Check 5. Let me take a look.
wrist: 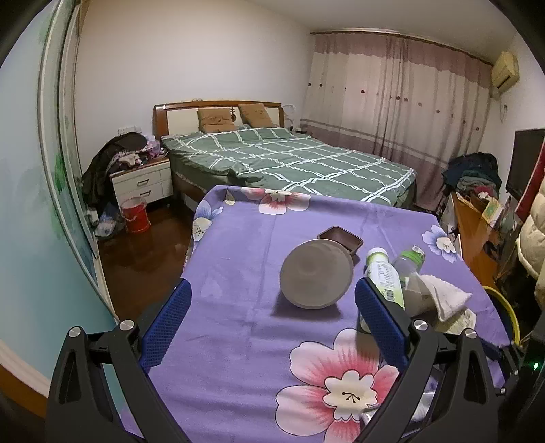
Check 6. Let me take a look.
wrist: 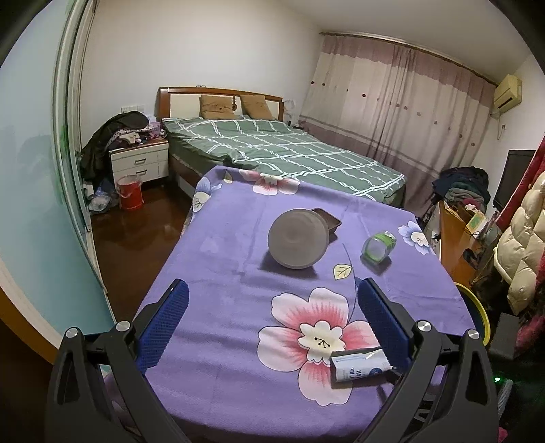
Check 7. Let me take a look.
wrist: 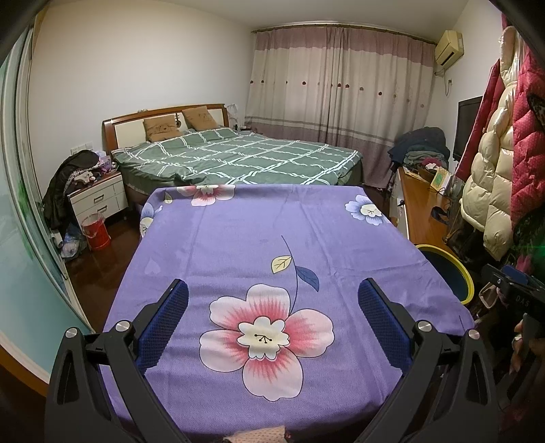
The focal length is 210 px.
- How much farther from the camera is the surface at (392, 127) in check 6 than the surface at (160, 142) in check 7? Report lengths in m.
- 0.62 m
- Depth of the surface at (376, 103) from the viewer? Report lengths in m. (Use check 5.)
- 2.45 m
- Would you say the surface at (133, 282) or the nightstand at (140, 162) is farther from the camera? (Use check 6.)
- the nightstand at (140, 162)
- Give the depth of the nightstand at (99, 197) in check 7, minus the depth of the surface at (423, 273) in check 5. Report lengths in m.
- 1.11 m
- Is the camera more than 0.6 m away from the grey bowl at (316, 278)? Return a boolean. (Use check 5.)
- false
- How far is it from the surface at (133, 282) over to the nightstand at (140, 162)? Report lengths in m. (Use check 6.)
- 1.13 m
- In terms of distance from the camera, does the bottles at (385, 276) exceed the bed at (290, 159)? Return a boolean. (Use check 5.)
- false
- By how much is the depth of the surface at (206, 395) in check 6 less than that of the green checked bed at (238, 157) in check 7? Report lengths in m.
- 1.50 m
